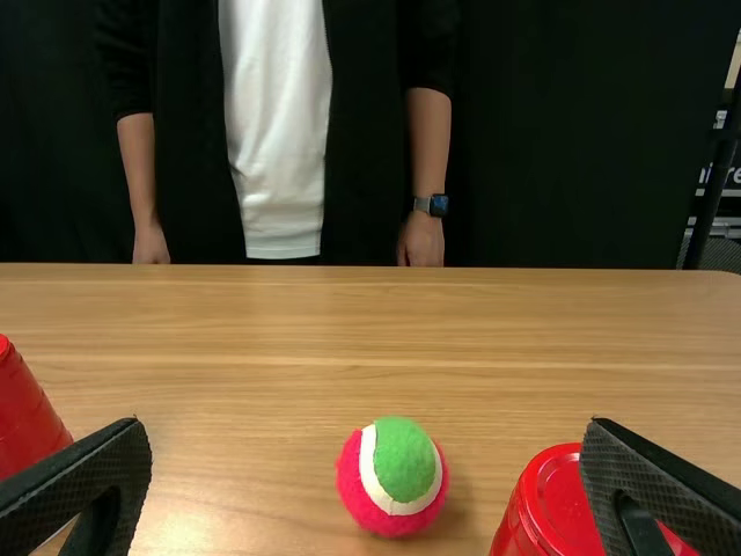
> With the photo rotated by two full turns, is the ball to the left or right of the red cup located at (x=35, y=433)?
(1) right
(2) left
(1)
> If the ball tows the red cup behind it, which way is the pair heading in the image, left or right?
(1) right
(2) left
(1)
